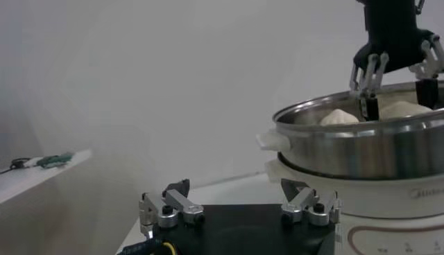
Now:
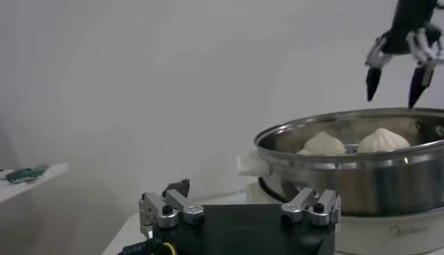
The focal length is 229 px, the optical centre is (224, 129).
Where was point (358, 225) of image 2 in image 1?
[377, 189]
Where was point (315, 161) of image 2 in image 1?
[335, 131]
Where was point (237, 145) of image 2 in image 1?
[251, 129]
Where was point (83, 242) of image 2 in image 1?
[107, 225]
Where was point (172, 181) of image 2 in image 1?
[189, 165]
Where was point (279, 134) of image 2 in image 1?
[296, 113]
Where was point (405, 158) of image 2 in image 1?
[423, 123]
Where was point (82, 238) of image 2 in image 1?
[105, 222]
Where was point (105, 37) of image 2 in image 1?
[119, 26]
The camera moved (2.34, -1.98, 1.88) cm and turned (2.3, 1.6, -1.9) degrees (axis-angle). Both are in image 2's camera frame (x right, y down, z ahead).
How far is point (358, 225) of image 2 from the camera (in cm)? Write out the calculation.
Match in image 1: (377, 189)
Lens distortion: small
With the camera's turn undone = (377, 189) rotated by (-2.3, -1.6, 1.9) degrees = (367, 203)
Shift in y = 203 - 225 = -22 px
Pixels from centre = 203 - 129 = 74 px
Depth = (focal length * move down - pixels from centre * move ahead) / shift = (229 * (-1.98) - 74 * 1.88) / (-22) = (-453.42 - 139.12) / (-22) = -592.54 / (-22) = 26.9 cm
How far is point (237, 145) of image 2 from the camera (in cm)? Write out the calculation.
Match in image 1: (251, 129)
Lens distortion: small
With the camera's turn undone = (251, 129) rotated by (-2.3, -1.6, 1.9) degrees = (244, 139)
Shift in x = 244 - 237 = 7 px, too small to triangulate
Estimated depth ≈ 69.3 cm
